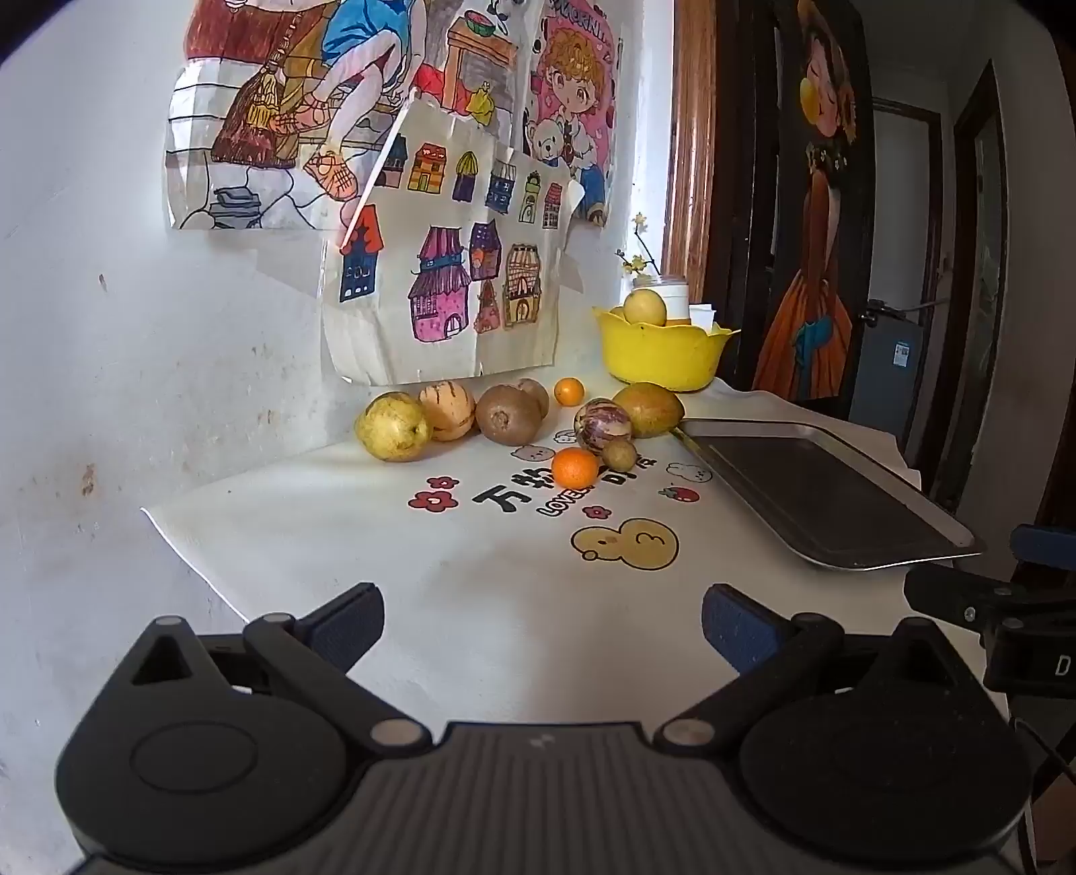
Give me the width of the kiwi seen at 506,414, please.
Options: 4.1 inches | 2.1 inches
2.1 inches

Distance of the tray seen at 827,499 relative to the yellow bowl seen at 674,357?
Options: 12.7 inches | 18.8 inches
12.7 inches

Is it the yellow bowl seen at 674,357 or the tray seen at 827,499 that's farther from the camera?
Options: the yellow bowl | the tray
the yellow bowl

